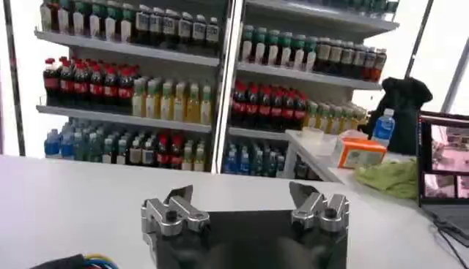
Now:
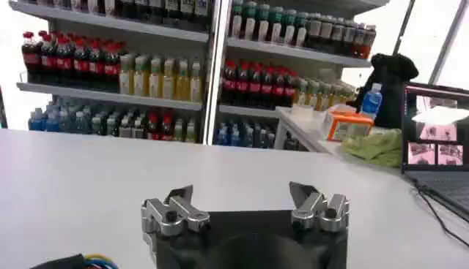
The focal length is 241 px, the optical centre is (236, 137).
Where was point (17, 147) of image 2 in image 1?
[29, 177]
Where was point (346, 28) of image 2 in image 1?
[356, 51]
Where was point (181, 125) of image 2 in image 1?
[190, 147]
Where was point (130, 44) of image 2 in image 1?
[143, 69]
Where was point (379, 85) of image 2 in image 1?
[392, 111]
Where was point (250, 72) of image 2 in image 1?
[260, 95]
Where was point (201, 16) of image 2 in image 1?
[212, 42]
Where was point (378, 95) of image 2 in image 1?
[391, 121]
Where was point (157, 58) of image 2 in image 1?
[169, 81]
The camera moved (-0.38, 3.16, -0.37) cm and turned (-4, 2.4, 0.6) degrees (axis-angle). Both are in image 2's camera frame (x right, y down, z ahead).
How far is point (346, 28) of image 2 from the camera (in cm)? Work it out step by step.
In image 1: (356, 51)
Lens distortion: small
With the camera's turn undone = (356, 51) rotated by (4, -2.4, -0.6) degrees = (346, 32)
Disparity in y = 32 - 28 = 4 px, too small to triangulate
Depth by eye: about 132.9 cm
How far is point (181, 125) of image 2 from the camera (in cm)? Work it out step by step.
In image 1: (190, 147)
Lens distortion: small
With the camera's turn undone = (190, 147) rotated by (4, -2.4, -0.6) degrees = (179, 131)
Disparity in y = 131 - 125 = 6 px, too small to triangulate
Depth by eye: about 137.3 cm
